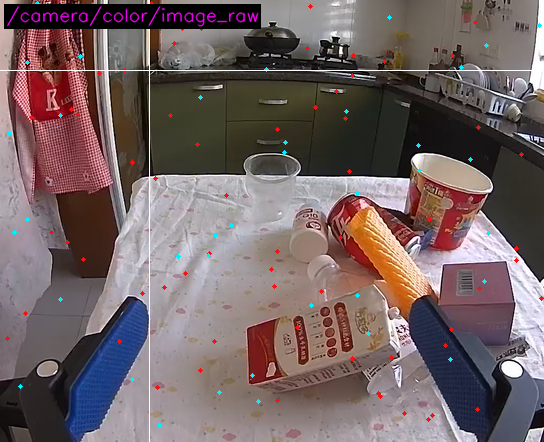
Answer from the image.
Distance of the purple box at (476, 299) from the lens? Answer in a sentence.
In this image, the depth of the purple box at (476, 299) is roughly 242 millimeters.
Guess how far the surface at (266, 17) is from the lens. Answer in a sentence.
The surface at (266, 17) sits 1710 millimeters from the camera.
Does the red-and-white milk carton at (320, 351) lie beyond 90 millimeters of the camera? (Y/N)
Y
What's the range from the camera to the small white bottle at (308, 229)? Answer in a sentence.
From where the picture was taken, the small white bottle at (308, 229) is about 368 millimeters away.
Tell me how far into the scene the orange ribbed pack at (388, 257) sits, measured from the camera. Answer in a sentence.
The orange ribbed pack at (388, 257) appears at a camera distance of 261 millimeters.
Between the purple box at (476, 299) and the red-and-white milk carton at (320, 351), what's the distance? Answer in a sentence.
In the real scene, the purple box at (476, 299) and the red-and-white milk carton at (320, 351) are separated by 155 millimeters, point to point.
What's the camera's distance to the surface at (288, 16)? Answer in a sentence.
Seen from the camera, the surface at (288, 16) lies at a depth of 1729 millimeters.
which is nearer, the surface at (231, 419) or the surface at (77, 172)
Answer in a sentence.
Of the surface at (77, 172) and the surface at (231, 419), the one nearer the lens is the surface at (231, 419).
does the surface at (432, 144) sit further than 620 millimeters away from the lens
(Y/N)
Y
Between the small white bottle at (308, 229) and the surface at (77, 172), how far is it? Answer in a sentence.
The Euclidean distance from the surface at (77, 172) to the small white bottle at (308, 229) measures 865 millimeters.
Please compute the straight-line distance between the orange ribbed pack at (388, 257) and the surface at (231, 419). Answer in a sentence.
The orange ribbed pack at (388, 257) and the surface at (231, 419) are 188 millimeters apart.
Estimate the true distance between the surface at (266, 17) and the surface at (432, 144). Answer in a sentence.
Taking depth into account, the surface at (266, 17) and the surface at (432, 144) are 1281 millimeters apart.
